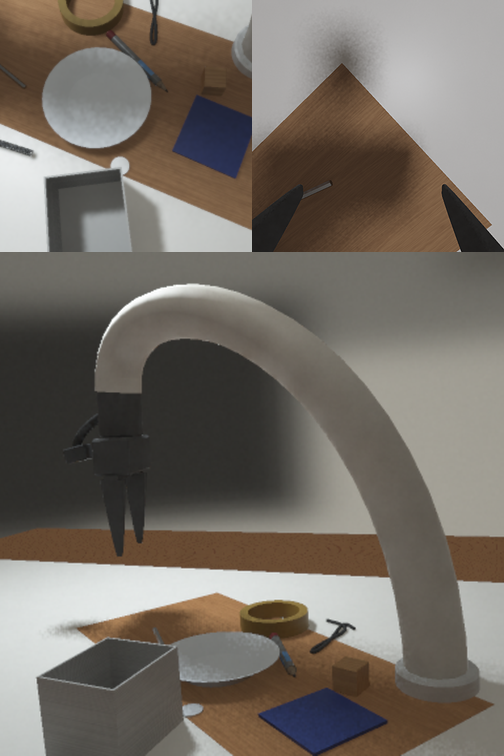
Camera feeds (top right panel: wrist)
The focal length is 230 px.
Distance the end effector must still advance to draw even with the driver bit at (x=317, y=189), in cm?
In the gripper's forward direction, the gap from the tips to the driver bit at (x=317, y=189) measures 10.6 centimeters.
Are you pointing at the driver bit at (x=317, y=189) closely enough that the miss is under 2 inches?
No
